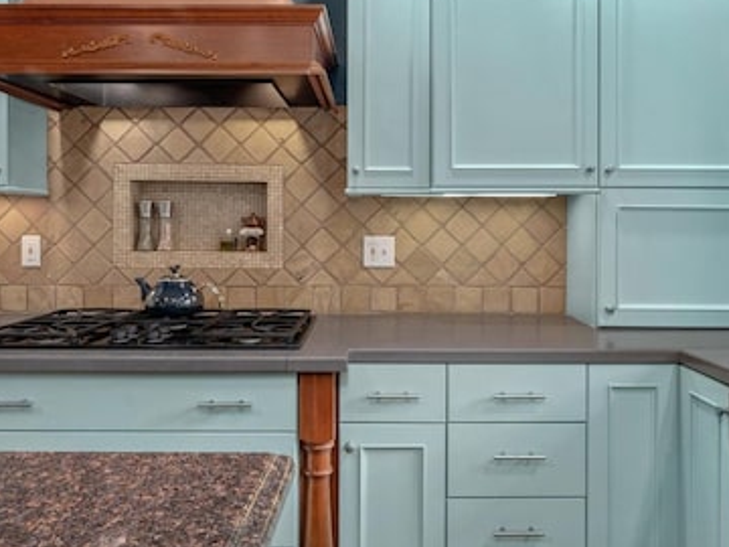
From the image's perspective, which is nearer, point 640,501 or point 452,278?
point 640,501

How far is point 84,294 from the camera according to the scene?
2835 mm

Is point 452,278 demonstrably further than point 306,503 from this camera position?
Yes

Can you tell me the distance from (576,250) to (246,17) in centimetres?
129

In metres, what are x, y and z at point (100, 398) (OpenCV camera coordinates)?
(-0.66, 0.31, 2.06)

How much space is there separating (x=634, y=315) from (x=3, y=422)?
1763 millimetres

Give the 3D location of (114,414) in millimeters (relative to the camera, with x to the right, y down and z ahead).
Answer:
(-627, 353, 2064)

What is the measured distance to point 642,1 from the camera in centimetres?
229

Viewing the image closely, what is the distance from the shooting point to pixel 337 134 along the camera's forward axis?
2743 millimetres

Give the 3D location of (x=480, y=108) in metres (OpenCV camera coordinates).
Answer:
(0.35, -0.49, 2.34)

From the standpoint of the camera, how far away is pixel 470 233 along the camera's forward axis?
2.74 meters

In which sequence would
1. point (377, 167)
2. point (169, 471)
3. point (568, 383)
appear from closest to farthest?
point (169, 471) < point (568, 383) < point (377, 167)

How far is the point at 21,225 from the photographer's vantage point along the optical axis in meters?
2.84

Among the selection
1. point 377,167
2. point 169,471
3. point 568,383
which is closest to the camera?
point 169,471

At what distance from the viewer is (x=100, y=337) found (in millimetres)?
2238

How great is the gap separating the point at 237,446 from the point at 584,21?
1552 millimetres

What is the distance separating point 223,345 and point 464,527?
0.79 meters

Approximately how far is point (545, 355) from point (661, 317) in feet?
1.72

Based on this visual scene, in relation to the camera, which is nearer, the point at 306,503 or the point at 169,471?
the point at 169,471

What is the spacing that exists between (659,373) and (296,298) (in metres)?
1.26

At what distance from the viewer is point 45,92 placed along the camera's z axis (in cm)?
249

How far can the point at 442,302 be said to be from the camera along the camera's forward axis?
9.06 feet

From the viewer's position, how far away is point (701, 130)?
7.52 ft
